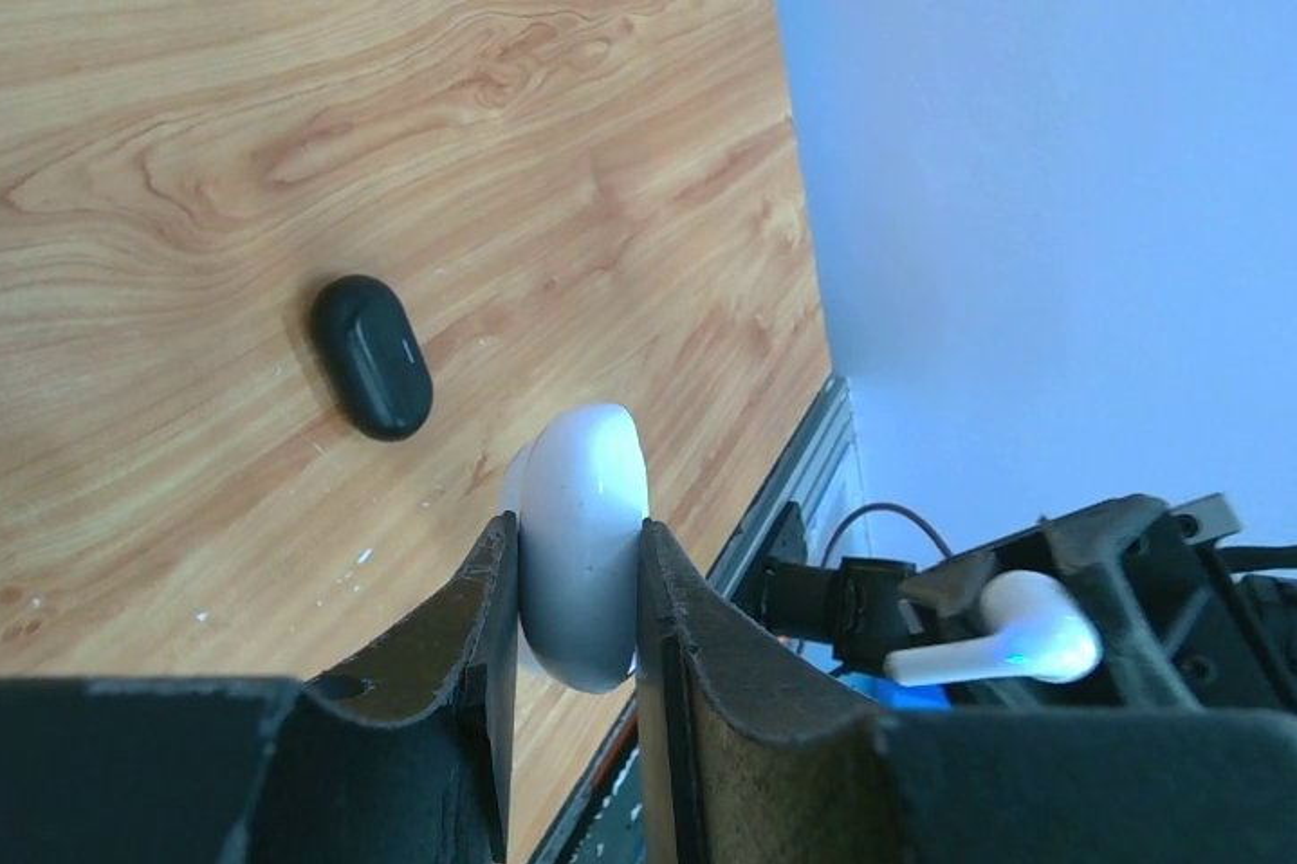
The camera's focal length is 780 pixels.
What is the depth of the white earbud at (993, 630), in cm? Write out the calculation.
Actual size ≈ 1.6 cm
Edge pixels: (992, 582), (994, 677)
Apparent size = √((994 - 992)² + (677 - 582)²) = 95 px
Distance = focal length · actual size / apparent size = 780 · 1.6 / 95 = 13.1 cm
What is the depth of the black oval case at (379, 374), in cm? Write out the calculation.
Actual size ≈ 6.4 cm
Edge pixels: (339, 280), (406, 436)
Apparent size = √((406 - 339)² + (436 - 280)²) = 170 px
Distance = focal length · actual size / apparent size = 780 · 6.4 / 170 = 29.4 cm
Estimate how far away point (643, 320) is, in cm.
50.0
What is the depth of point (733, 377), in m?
0.619
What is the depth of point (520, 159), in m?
0.393
